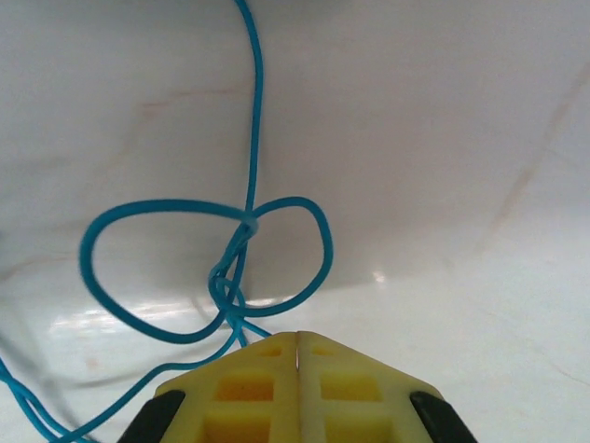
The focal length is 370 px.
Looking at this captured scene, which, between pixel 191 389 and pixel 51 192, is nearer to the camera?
pixel 191 389

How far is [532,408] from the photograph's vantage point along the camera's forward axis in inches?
5.44

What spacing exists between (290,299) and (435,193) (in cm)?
5.2

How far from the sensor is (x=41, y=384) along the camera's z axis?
0.108 m

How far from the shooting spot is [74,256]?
9.7cm

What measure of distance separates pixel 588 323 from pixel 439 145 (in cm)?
8.9

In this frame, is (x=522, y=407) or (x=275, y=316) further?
(x=522, y=407)

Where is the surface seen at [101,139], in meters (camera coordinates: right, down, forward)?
(-0.047, -0.020, 0.089)

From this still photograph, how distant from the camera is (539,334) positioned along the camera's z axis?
12.7 centimetres

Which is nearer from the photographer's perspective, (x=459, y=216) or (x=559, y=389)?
(x=459, y=216)

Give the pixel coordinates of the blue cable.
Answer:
[212, 278]

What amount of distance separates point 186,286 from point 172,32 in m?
0.066

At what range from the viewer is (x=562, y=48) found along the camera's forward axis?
0.096m

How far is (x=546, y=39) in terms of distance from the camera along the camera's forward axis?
9.5 centimetres

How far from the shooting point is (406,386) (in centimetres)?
6.6

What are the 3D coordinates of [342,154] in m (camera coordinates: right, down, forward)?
(0.013, -0.018, 0.098)

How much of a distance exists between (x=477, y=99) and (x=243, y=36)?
0.207ft

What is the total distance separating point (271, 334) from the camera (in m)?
0.113
